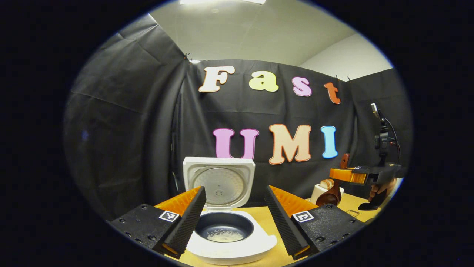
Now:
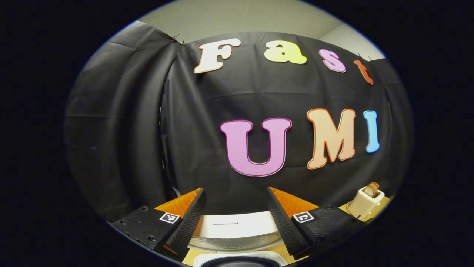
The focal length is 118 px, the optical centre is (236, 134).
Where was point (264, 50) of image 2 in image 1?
[249, 79]
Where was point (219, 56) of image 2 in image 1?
[218, 81]
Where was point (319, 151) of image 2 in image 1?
[277, 152]
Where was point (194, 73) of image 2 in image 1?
[198, 92]
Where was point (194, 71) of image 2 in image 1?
[199, 90]
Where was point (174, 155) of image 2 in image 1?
[179, 147]
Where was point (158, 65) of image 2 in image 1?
[174, 81]
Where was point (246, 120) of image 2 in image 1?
[230, 129]
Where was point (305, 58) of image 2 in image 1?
[277, 87]
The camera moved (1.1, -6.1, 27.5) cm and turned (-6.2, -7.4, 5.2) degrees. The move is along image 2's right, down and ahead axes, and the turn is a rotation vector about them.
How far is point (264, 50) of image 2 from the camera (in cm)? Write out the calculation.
Same point in image 1: (249, 79)
Lens distortion: too large to triangulate
Depth by eye ≈ 46.8 cm
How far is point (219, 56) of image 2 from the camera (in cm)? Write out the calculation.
Same point in image 1: (218, 81)
Lens distortion: too large to triangulate
Depth by eye ≈ 52.9 cm
